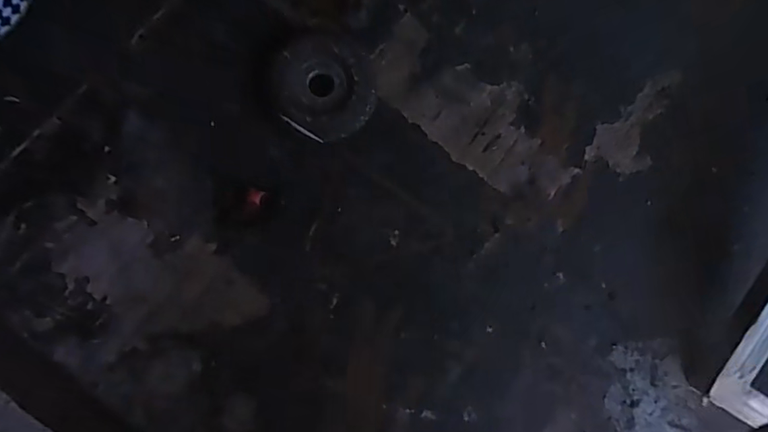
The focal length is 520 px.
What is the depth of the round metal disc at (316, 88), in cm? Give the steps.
Endpoints: (322, 34), (322, 142)
Real size ≈ 6.8 cm
Size in the image = 142 - 34 = 108 px
Depth = focal length × real size / size in the image = 520 × 6.8 / 108 = 32.7 cm
